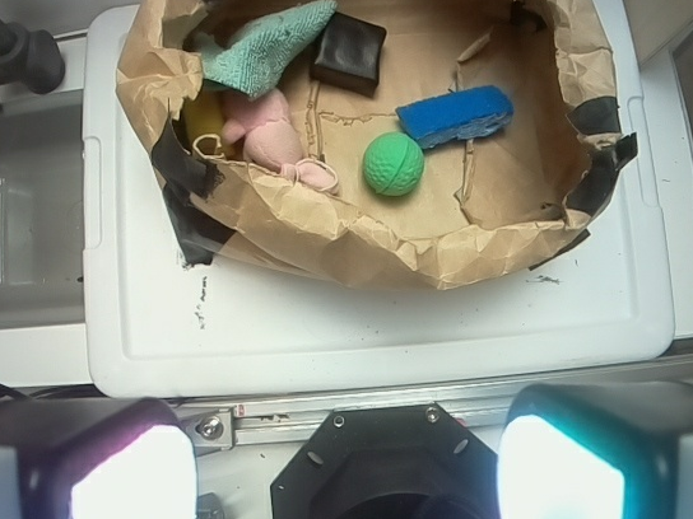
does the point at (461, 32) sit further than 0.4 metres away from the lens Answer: nope
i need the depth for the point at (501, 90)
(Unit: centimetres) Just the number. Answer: 28.3
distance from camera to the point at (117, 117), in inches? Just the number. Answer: 11.7
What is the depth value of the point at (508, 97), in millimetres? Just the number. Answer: 297
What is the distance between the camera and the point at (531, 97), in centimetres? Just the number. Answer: 29.1
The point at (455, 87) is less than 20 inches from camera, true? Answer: yep
